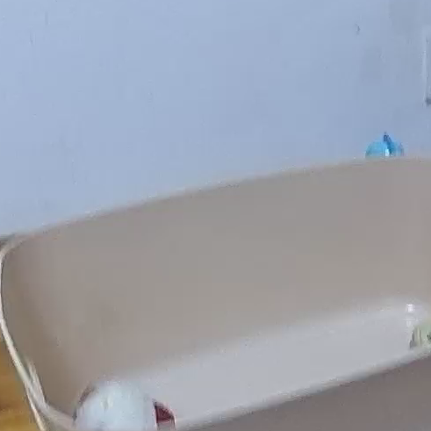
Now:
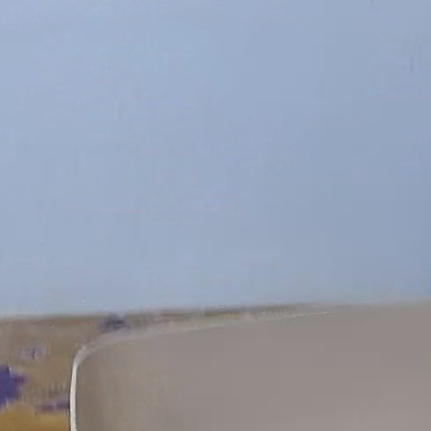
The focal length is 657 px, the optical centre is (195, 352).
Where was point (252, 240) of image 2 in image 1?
[176, 138]
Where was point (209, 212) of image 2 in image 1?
[131, 117]
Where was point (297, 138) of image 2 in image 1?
[208, 34]
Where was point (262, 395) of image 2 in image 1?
[190, 270]
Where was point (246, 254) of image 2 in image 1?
[172, 152]
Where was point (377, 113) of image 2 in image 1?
[286, 2]
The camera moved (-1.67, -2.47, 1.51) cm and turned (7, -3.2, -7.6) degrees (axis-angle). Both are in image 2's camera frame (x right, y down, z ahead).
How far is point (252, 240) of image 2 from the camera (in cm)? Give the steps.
Match in image 1: (176, 138)
Lens distortion: too large to triangulate
Depth by eye ≈ 67.4 cm
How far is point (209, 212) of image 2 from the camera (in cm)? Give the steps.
Match in image 1: (131, 117)
Lens distortion: too large to triangulate
Depth by eye ≈ 65.7 cm
